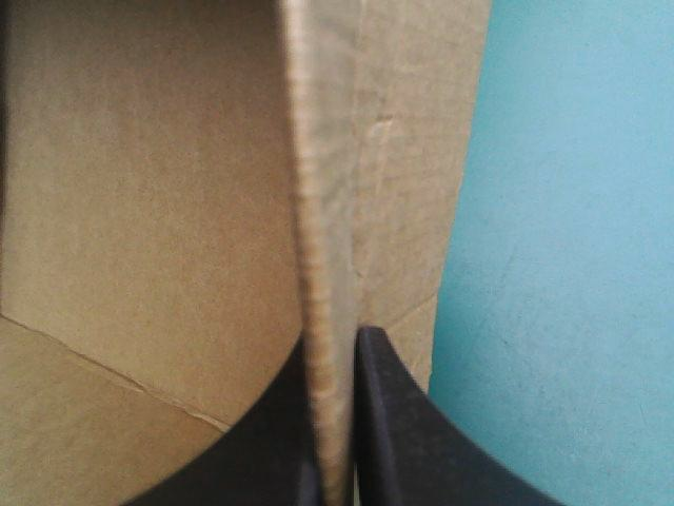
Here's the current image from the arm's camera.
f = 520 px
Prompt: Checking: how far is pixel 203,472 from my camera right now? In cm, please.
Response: 6.6

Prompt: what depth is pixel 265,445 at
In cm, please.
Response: 7.3

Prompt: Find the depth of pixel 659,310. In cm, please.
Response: 32.4

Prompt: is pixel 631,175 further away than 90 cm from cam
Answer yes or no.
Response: No.

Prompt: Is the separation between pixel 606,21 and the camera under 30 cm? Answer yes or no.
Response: No.

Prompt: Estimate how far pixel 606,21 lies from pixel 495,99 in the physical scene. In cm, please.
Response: 10.4

